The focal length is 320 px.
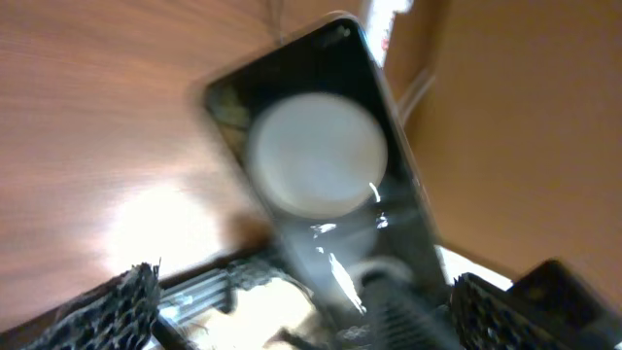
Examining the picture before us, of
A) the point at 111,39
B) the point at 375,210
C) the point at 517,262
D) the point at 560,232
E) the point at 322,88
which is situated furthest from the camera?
the point at 517,262

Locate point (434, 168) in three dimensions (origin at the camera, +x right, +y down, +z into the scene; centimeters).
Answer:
(35.8, -2.0, 91.6)

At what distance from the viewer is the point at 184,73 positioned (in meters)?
0.332

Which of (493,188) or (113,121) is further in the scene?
(493,188)

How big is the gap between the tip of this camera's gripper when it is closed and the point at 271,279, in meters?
0.451

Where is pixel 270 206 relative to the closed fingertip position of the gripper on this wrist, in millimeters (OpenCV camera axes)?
(-17, -20, 47)

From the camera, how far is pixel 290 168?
13.3 cm

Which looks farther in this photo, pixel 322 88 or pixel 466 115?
pixel 466 115

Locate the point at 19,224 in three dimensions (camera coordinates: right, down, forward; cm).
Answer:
(-24.3, 4.0, 26.1)

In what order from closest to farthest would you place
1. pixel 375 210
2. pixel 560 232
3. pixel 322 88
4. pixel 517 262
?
1. pixel 322 88
2. pixel 375 210
3. pixel 560 232
4. pixel 517 262

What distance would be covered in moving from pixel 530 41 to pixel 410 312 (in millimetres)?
872

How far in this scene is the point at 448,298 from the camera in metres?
0.161

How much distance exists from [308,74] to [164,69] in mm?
255

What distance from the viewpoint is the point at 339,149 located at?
0.421ft

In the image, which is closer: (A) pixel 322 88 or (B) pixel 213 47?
(A) pixel 322 88

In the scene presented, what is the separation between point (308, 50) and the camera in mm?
114

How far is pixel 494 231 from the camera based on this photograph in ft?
2.772

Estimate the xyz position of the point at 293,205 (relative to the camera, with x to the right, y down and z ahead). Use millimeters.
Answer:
(-8, 13, 141)

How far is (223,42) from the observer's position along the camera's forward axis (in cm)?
35.6

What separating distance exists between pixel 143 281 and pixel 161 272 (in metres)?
0.345

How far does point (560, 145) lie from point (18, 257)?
38.60 inches

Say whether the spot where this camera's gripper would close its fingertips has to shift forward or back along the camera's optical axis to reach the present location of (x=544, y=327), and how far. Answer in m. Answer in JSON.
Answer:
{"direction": "back", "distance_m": 0.032}

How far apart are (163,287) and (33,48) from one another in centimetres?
28.9

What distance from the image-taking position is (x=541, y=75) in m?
0.756

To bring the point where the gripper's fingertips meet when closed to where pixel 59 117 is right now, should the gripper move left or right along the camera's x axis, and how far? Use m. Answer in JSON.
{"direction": "left", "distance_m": 0.208}

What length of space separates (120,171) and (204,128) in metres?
0.101

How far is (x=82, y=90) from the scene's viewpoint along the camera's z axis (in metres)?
0.266
